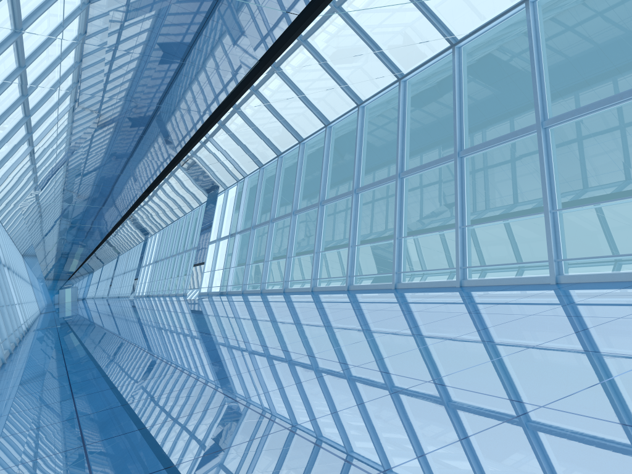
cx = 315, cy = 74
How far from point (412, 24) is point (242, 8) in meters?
3.15

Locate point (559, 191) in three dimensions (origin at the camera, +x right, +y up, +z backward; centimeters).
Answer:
(2321, -1114, -4980)

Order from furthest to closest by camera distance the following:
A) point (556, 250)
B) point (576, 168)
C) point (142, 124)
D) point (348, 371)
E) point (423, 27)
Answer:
point (576, 168)
point (142, 124)
point (423, 27)
point (556, 250)
point (348, 371)

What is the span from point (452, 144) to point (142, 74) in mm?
42578

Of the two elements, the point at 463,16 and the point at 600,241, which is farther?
the point at 600,241

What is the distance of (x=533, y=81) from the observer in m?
8.48

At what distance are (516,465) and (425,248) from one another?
1618 inches

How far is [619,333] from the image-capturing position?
12.6ft

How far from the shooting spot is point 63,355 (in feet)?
28.4

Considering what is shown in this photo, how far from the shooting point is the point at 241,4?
5.94m

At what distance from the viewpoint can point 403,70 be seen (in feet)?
37.8

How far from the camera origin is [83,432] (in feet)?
11.9

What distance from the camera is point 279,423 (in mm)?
3100

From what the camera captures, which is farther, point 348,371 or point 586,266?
point 586,266

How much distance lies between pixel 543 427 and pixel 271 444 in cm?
137

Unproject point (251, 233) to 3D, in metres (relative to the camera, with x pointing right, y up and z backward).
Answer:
(-2.43, -6.01, -19.71)

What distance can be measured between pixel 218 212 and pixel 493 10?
1631 centimetres

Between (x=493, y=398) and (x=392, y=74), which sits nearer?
(x=493, y=398)

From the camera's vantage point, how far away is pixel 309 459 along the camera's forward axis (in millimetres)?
2471

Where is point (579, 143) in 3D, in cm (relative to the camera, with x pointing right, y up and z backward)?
(2625, -691, -5210)

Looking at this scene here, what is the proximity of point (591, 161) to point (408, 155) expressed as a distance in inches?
822

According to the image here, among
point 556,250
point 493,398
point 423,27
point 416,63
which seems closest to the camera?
point 493,398

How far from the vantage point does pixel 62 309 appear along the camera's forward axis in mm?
42539
